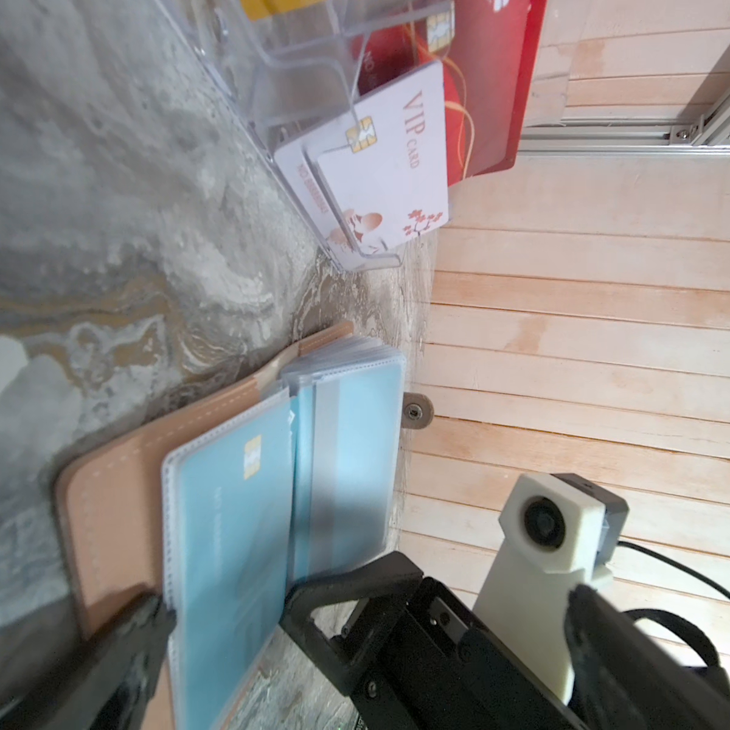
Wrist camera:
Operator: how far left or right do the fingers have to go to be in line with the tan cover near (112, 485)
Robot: 4.8 cm left.
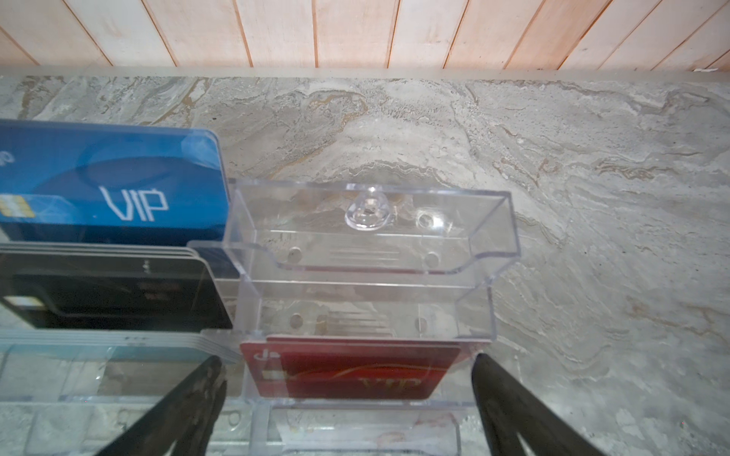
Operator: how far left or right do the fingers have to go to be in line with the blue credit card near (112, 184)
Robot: 7.6 cm left.
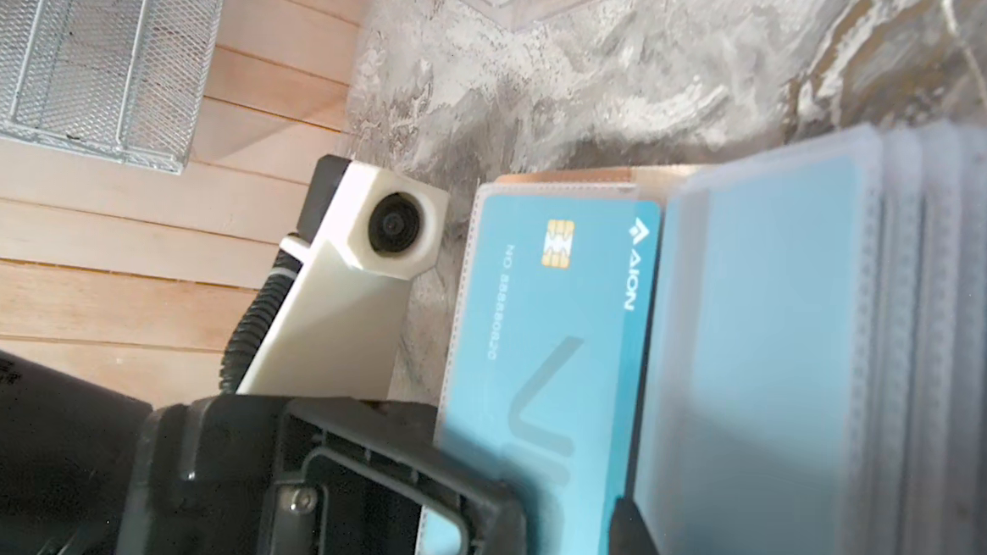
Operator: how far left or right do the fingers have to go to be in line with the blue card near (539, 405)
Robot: 0.5 cm left.
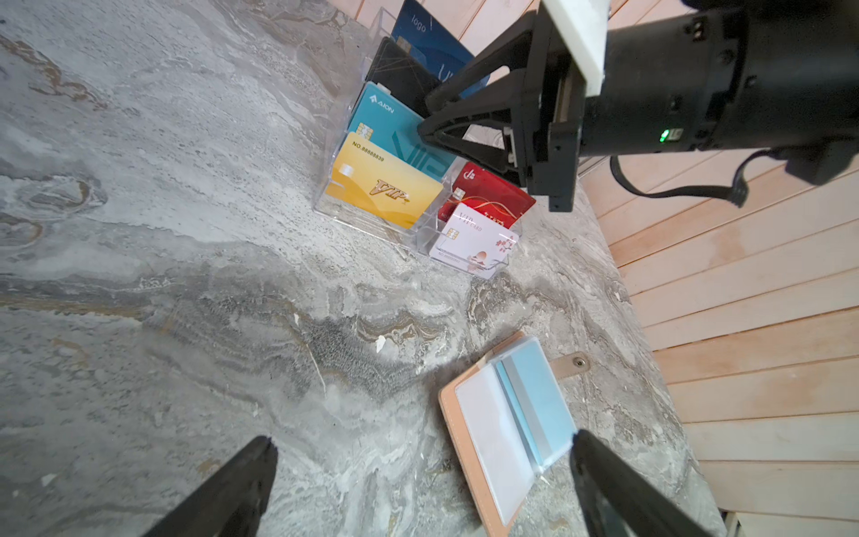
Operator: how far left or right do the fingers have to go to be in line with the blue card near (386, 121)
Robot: 2.2 cm left.
